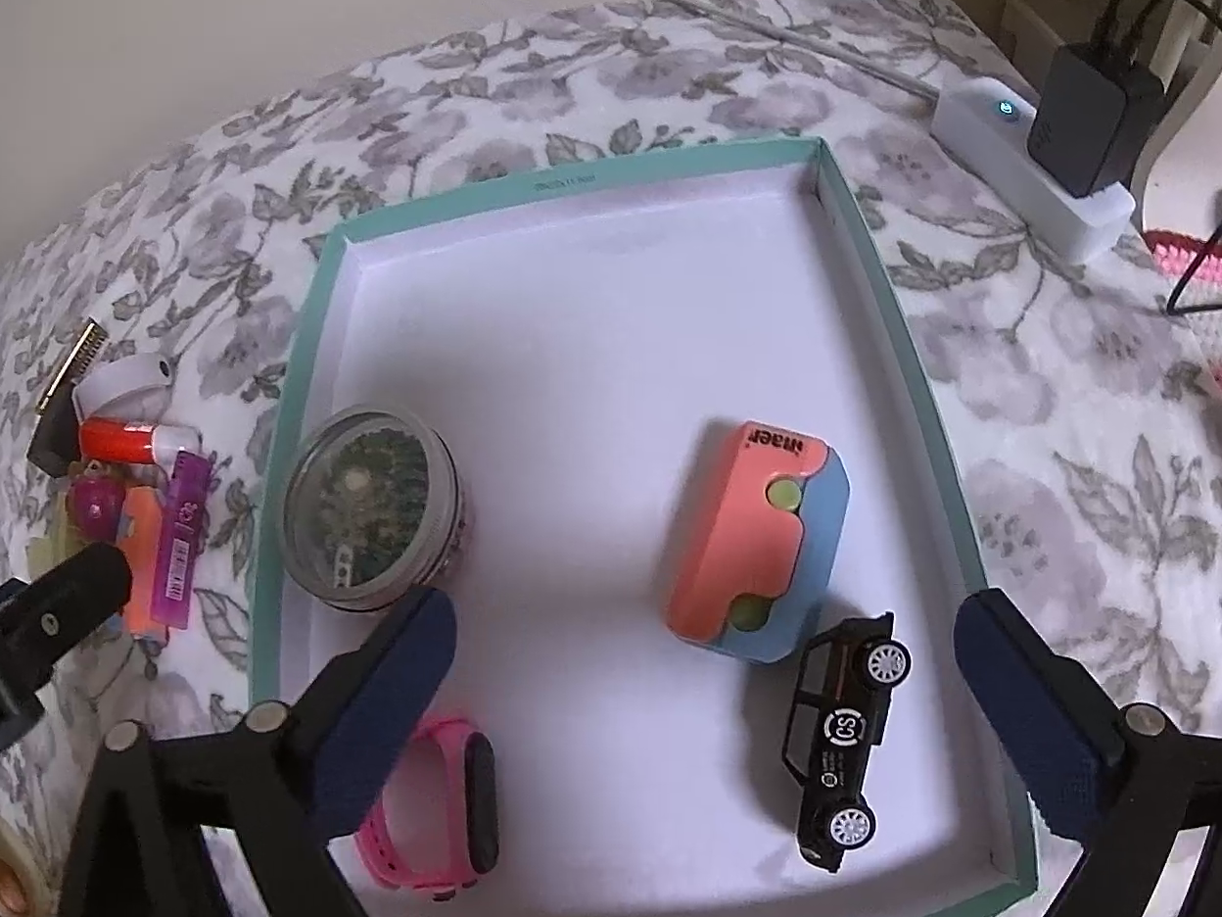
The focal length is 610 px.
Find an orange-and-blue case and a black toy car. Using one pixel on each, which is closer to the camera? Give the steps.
Orange-and-blue case: at (754, 542), depth ≈ 17.0 cm
Black toy car: at (842, 743), depth ≈ 13.4 cm
Depths: 13.4 < 17.0
Answer: black toy car
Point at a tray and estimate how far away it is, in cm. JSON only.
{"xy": [871, 302], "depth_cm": 22.0}
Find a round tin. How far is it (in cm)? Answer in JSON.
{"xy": [372, 507], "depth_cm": 17.3}
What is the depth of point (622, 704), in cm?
16.8
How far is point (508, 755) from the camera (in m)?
0.161
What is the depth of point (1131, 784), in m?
0.049
